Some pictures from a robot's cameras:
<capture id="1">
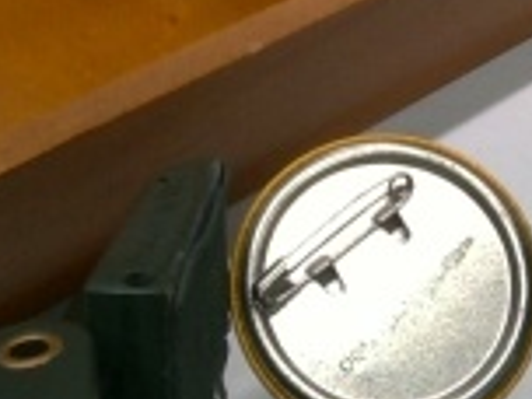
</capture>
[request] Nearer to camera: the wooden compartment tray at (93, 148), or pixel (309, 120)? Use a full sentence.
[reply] Between the wooden compartment tray at (93, 148) and pixel (309, 120), the one closer to the camera is the wooden compartment tray at (93, 148).
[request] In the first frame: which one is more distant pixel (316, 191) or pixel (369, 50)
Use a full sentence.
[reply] Looking at pixel (316, 191) and pixel (369, 50), the one further back is pixel (369, 50).
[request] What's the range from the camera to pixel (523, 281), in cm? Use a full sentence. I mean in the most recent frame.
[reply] From the lens, pixel (523, 281) is about 9.2 cm away.
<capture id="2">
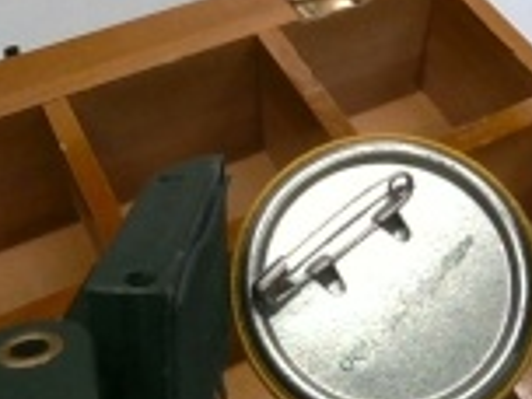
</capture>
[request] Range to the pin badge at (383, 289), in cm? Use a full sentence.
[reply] The camera sees the pin badge at (383, 289) at a depth of 9.4 cm.
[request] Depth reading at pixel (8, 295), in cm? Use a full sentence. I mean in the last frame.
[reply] Measured from the camera, pixel (8, 295) is 22.7 cm away.
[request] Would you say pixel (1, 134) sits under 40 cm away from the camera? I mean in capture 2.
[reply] yes
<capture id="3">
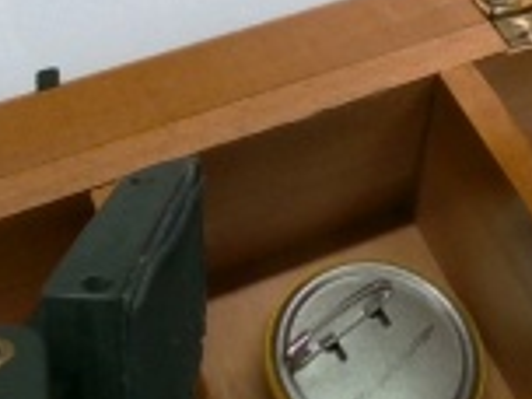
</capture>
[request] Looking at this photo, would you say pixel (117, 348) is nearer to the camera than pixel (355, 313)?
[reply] yes
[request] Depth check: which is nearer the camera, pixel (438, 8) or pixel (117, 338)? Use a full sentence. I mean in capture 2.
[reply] Looking at pixel (438, 8) and pixel (117, 338), the camera sits closer to pixel (117, 338).
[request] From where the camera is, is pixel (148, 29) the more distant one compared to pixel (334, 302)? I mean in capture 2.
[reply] yes
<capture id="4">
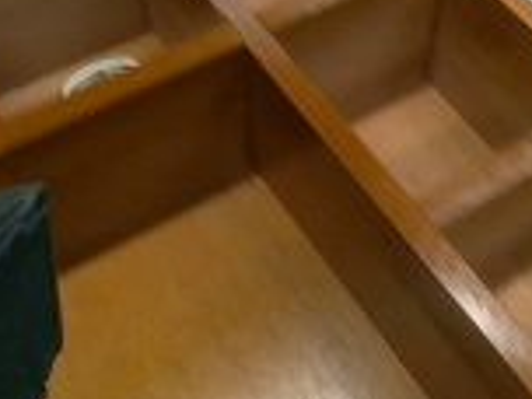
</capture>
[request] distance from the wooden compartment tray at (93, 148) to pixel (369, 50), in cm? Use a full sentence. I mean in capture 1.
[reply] Measured in 3D, the distance from the wooden compartment tray at (93, 148) to pixel (369, 50) is 6.1 cm.
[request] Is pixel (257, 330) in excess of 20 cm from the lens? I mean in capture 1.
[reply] no
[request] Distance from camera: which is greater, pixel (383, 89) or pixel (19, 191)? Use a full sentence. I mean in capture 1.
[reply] Comparing how far pixel (383, 89) and pixel (19, 191) are from the camera, the farther is pixel (383, 89).
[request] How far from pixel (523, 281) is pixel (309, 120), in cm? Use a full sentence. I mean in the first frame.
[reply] Measured in 3D, the distance from pixel (309, 120) to pixel (523, 281) is 7.9 cm.
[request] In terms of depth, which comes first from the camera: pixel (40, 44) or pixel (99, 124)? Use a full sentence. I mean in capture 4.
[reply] Between pixel (99, 124) and pixel (40, 44), the nearer to the camera turns out to be pixel (99, 124).
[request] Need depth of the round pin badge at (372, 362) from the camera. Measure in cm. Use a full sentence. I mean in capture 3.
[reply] The round pin badge at (372, 362) has a depth from the camera of 14.2 cm.
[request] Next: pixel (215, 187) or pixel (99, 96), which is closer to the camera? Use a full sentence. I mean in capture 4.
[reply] Between pixel (99, 96) and pixel (215, 187), the nearer to the camera turns out to be pixel (99, 96).
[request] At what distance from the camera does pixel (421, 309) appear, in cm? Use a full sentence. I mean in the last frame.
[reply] Pixel (421, 309) has a depth from the camera of 16.2 cm.
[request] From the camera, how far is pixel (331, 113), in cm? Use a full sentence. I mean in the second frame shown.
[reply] The camera sees pixel (331, 113) at a depth of 20.3 cm.
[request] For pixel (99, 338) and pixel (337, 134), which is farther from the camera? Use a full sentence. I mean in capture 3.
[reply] For pixel (99, 338) versus pixel (337, 134), the deeper object is pixel (337, 134).
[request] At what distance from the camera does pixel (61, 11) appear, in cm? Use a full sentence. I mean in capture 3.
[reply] The distance from the camera to pixel (61, 11) is 19.0 cm.
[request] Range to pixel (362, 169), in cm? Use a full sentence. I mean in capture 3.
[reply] From the lens, pixel (362, 169) is about 15.0 cm away.
